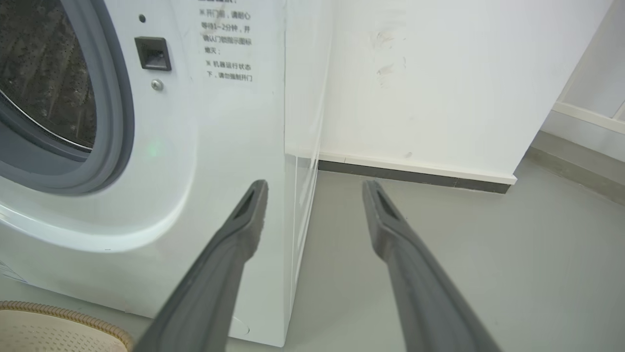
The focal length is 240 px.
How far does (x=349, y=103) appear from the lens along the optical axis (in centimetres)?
76.7

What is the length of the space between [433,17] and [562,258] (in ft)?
2.452

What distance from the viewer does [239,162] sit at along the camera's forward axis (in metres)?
0.190

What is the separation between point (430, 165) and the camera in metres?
0.821

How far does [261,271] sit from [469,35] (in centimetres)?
74.5

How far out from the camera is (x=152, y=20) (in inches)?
6.17

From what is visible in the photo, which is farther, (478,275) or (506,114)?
(506,114)

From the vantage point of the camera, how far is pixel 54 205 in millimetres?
301

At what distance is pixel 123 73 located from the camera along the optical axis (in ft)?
0.605

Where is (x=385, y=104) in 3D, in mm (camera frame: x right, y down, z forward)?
(232, -215, 747)

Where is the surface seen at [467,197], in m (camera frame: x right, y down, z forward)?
(0.540, 0.081, 0.820)

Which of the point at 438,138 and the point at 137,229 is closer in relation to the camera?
the point at 137,229

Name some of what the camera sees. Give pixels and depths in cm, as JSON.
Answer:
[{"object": "washing machine", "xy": [209, 146], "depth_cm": 18.5}, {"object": "basket", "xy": [58, 313], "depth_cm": 31.5}]

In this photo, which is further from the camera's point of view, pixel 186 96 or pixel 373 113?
pixel 373 113

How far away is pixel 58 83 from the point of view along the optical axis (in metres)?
0.480

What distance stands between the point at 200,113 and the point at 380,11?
0.645 m

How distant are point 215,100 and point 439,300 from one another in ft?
0.534

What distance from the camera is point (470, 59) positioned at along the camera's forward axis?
63.9 cm
